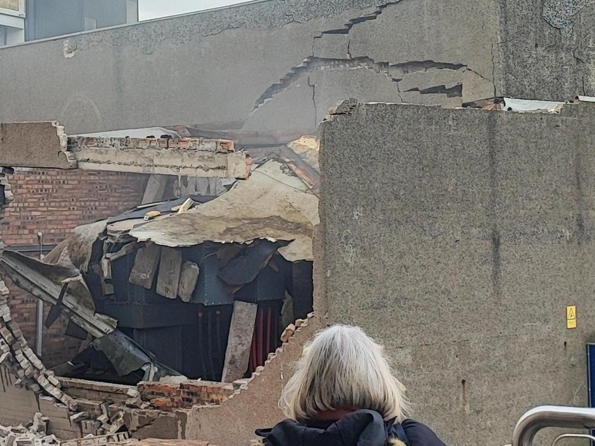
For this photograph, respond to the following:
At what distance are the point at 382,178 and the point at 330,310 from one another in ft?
4.78

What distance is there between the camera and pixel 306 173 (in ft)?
49.5

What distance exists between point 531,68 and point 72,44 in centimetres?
940

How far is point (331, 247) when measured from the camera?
33.1 ft

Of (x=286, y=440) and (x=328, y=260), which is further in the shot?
(x=328, y=260)

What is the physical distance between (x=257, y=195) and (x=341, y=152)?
3861 mm

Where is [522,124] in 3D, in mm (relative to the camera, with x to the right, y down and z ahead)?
(2481, -1079, 11628)

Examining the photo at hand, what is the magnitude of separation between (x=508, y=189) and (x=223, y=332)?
410 cm

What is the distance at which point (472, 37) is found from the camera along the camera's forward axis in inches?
518

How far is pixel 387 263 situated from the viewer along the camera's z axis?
34.3 feet

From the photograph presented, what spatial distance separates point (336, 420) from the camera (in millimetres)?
2873

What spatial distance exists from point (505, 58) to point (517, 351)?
381cm

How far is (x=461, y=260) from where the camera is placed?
1102 centimetres

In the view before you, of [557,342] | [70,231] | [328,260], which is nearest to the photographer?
[328,260]

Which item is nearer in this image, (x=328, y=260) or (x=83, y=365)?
(x=328, y=260)

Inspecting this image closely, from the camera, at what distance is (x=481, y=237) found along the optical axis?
36.8ft

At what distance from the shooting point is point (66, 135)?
13.1 m

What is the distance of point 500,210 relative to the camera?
11.4 m

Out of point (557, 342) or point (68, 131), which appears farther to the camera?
point (68, 131)

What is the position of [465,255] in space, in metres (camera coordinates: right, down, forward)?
(1.78, 0.35, 11.06)

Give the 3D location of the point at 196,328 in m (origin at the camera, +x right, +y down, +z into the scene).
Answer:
(-1.31, 1.38, 13.39)

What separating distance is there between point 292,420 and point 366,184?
750 centimetres

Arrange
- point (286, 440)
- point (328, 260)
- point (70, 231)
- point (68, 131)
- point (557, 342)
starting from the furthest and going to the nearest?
point (68, 131), point (70, 231), point (557, 342), point (328, 260), point (286, 440)
